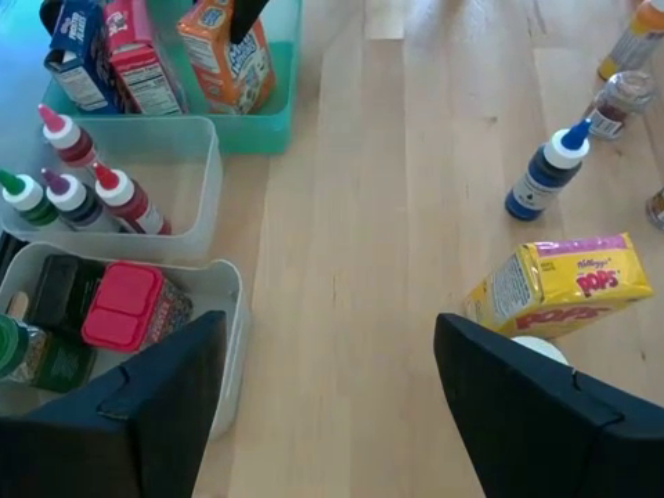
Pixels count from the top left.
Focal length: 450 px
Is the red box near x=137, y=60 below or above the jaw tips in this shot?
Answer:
above
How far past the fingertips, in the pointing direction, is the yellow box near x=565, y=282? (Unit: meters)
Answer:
0.147 meters
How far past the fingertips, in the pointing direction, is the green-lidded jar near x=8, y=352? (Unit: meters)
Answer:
0.162 meters
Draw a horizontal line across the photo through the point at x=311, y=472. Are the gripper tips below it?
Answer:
no
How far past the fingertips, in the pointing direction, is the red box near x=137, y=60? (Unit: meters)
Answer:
0.328 meters
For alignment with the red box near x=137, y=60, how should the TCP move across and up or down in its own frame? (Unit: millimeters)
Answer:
143 millimeters to the left, then 82 millimeters up
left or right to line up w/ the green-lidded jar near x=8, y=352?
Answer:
left
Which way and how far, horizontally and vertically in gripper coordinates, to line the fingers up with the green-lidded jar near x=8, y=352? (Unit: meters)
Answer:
0.199 meters to the left, then 0.110 meters down
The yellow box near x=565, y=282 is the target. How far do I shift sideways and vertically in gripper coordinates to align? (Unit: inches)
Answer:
6.1 inches to the right, then 2.0 inches down
